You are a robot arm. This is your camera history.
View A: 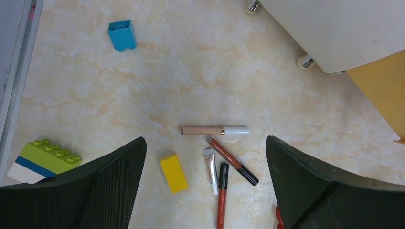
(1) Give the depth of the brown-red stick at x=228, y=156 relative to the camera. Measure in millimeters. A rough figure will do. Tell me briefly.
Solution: Roughly 316 mm from the viewpoint.
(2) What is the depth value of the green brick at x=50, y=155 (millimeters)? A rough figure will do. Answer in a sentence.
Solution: Its depth is about 270 mm.
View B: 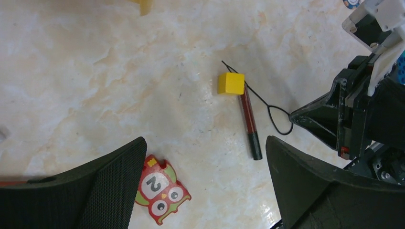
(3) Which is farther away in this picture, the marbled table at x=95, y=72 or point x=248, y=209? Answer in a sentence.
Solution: I'd go with point x=248, y=209.
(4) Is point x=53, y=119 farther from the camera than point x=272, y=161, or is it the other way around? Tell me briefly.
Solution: Point x=53, y=119, I'd say.
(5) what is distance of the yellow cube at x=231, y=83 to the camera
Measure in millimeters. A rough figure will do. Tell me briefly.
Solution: Estimated at 251 mm.
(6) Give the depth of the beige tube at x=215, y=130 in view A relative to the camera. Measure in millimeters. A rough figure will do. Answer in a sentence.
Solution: I'd estimate 314 mm.
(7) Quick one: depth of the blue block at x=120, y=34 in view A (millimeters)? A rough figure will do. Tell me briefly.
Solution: Around 286 mm.
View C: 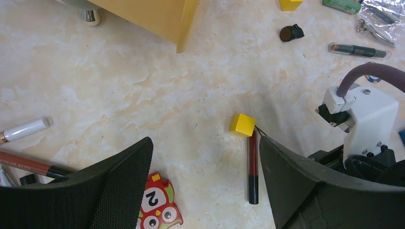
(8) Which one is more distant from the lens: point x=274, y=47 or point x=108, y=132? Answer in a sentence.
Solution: Point x=274, y=47 is the farther one.
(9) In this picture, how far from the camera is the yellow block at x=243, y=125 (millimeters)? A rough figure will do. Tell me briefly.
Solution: Roughly 278 mm from the viewpoint.
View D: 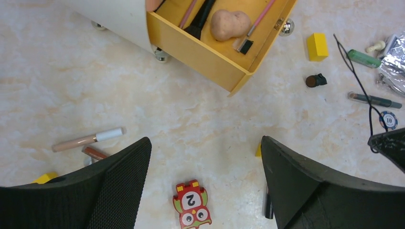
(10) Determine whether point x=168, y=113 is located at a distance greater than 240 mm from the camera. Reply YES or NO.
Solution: YES
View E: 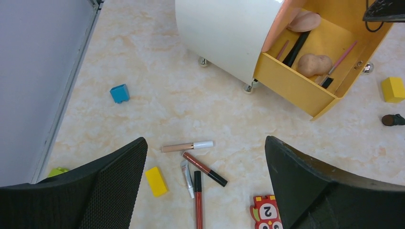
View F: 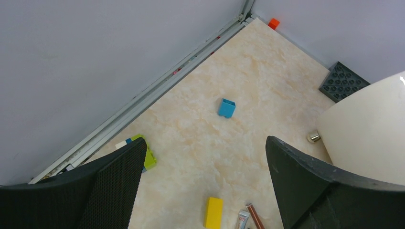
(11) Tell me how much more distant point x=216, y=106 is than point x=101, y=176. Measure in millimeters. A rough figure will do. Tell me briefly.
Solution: by 389 mm
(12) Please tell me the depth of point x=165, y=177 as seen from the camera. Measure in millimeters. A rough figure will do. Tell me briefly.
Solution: 391 mm, roughly.
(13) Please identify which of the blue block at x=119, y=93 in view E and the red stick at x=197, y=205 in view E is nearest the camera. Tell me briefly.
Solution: Looks like the red stick.
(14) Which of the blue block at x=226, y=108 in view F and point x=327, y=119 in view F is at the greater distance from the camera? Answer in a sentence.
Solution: The blue block at x=226, y=108 in view F is more distant.
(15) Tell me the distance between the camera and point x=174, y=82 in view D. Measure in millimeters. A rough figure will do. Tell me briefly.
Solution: Roughly 373 mm from the viewpoint.
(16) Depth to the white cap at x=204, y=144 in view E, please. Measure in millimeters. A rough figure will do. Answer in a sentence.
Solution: The camera is 413 mm from the white cap at x=204, y=144 in view E.
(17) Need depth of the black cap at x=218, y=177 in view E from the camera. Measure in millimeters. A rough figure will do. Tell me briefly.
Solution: Approximately 385 mm.
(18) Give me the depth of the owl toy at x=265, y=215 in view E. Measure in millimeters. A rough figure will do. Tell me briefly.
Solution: Depth: 352 mm.
